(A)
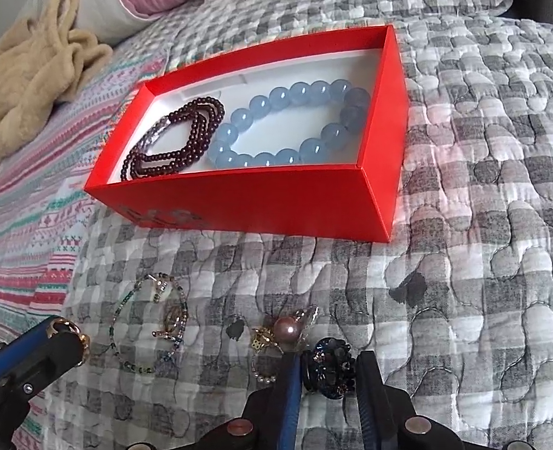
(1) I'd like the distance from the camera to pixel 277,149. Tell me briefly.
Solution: Looks like 6.1 in.
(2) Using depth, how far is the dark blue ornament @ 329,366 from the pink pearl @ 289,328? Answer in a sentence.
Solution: It's about 1.2 in.
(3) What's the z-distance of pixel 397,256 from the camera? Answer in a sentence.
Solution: It's roughly 5.6 in from the lens.
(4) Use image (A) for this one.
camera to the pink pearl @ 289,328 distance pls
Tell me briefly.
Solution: Around 5.6 in.
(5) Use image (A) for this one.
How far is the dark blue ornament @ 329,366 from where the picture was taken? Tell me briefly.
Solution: Maybe 4.6 in.
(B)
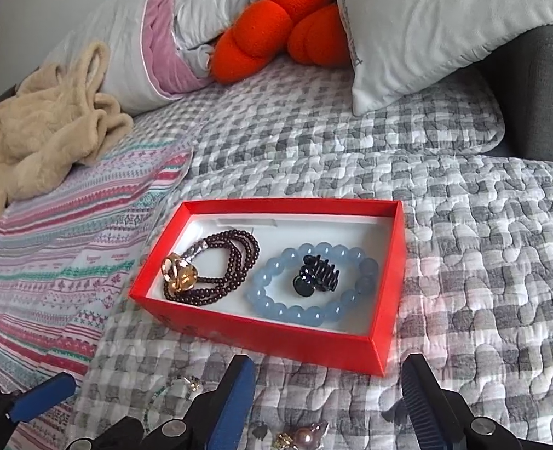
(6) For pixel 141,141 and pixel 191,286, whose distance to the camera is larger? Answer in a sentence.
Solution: I'd go with pixel 141,141.
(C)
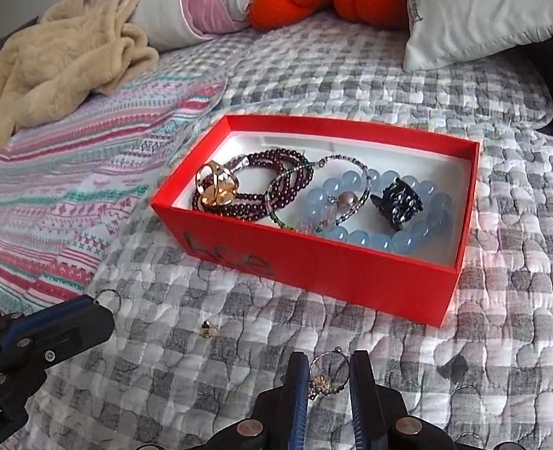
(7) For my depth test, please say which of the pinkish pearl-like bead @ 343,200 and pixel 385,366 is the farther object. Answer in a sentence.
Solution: The pinkish pearl-like bead @ 343,200 is deeper.
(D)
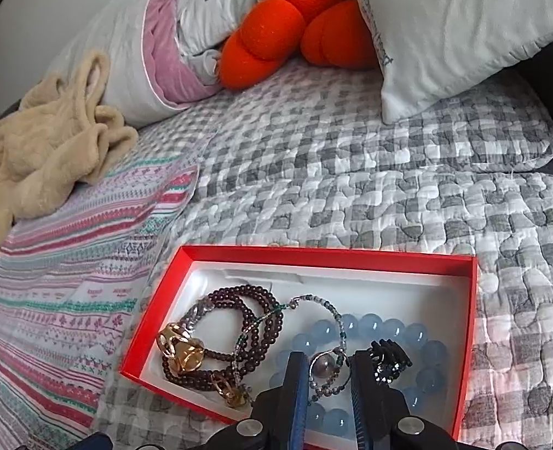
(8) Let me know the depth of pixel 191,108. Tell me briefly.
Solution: Estimated at 31.4 in.
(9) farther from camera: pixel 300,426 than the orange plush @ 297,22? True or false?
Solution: False.
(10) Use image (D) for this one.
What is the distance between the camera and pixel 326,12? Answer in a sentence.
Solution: I'd estimate 20.6 in.
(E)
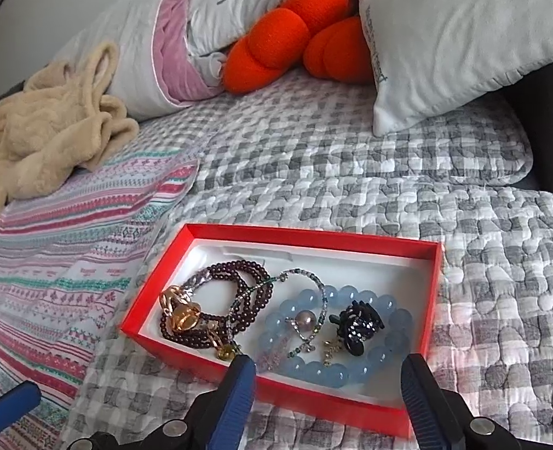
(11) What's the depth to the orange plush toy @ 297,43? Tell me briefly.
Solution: 23.5 in from the camera.
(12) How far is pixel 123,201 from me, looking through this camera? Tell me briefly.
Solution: Somewhere near 22.2 in.
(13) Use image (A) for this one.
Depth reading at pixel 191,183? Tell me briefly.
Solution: Maybe 5.8 in.
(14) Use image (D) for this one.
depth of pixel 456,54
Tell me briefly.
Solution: Roughly 10.1 in.
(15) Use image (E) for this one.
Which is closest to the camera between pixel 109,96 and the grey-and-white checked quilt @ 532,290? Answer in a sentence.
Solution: The grey-and-white checked quilt @ 532,290 is the nearer one.
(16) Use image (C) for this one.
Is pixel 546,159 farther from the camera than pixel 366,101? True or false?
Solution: False.
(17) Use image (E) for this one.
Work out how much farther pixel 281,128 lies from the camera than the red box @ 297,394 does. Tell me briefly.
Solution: 14.2 in, approximately.
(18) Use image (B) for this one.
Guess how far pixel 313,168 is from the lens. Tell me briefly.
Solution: Close to 13.8 in.
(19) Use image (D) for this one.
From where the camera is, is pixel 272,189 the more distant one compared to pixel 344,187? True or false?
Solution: True.
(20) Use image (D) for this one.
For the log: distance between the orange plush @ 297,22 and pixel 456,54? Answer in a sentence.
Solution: I'd say 15.0 in.
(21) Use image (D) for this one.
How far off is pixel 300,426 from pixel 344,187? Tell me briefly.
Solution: approx 9.2 in
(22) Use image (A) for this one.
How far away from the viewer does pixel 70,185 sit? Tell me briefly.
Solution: 17.9 in from the camera.
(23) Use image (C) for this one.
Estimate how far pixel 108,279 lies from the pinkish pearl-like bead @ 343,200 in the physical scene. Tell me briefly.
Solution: Best guess: 8.1 in.
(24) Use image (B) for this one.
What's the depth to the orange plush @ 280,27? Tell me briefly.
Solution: Close to 23.8 in.
